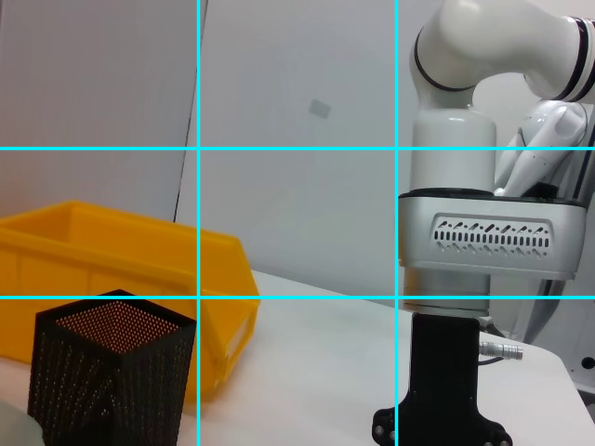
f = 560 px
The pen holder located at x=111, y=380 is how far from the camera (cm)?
32.3 cm
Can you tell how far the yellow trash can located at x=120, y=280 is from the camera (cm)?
45.1 cm
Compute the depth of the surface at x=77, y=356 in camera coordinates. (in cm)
33.2 cm
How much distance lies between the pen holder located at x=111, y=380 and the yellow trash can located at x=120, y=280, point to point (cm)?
13.9 cm
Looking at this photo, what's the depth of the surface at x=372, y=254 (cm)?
85.2 cm
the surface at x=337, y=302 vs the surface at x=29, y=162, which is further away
The surface at x=337, y=302
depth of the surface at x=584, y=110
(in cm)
179.5 cm
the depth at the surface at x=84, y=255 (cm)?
44.9 cm
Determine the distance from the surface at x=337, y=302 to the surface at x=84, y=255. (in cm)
42.5 cm
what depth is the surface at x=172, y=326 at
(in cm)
38.6 cm
